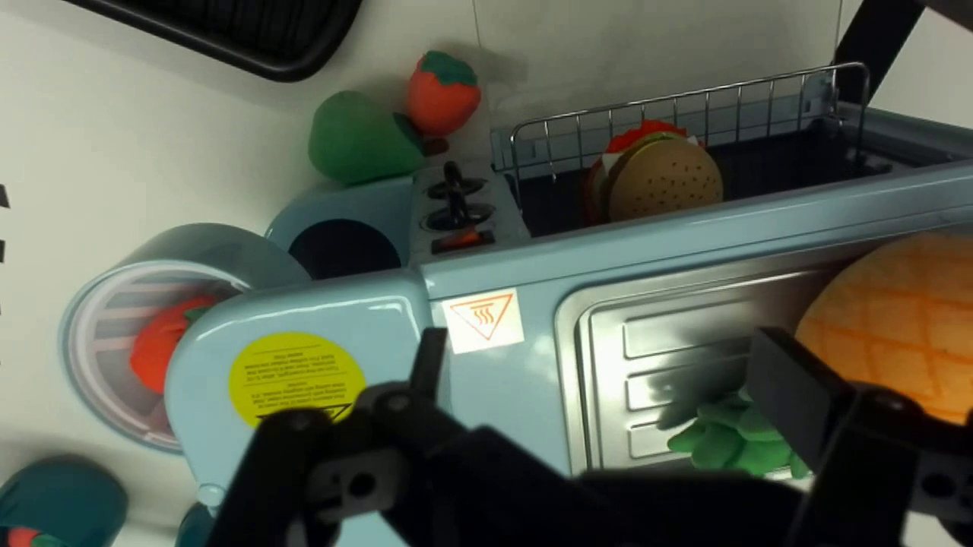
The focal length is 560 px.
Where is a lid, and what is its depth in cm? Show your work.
Location: (579, 55)
Opposite edges: (480, 64), (825, 64)
Apparent span = 825 - 480 = 345 px
Physical span ≈ 26.9 cm
Depth = focal length * physical span / apparent span = 560 * 26.9 / 345 = 43.7 cm
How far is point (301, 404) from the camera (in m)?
0.280
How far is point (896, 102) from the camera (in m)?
0.453
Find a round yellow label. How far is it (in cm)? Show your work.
Location: (295, 371)
Opposite edges: (229, 382), (361, 373)
Apparent span = sqrt((361 - 229)^2 + (382 - 373)^2) = 132 px
Physical span ≈ 6.3 cm
Depth = focal length * physical span / apparent span = 560 * 6.3 / 132 = 26.7 cm
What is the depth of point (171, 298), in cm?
29.3
